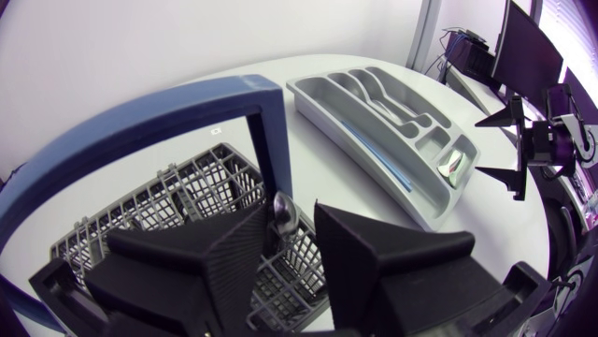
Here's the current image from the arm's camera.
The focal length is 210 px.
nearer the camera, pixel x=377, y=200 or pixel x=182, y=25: Pixel x=377, y=200
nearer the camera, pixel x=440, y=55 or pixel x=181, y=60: Pixel x=181, y=60
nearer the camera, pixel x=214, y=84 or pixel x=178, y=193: Pixel x=214, y=84
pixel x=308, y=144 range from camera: 35.6cm
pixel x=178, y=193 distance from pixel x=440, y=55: 145.2cm
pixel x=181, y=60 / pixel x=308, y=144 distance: 42.6cm
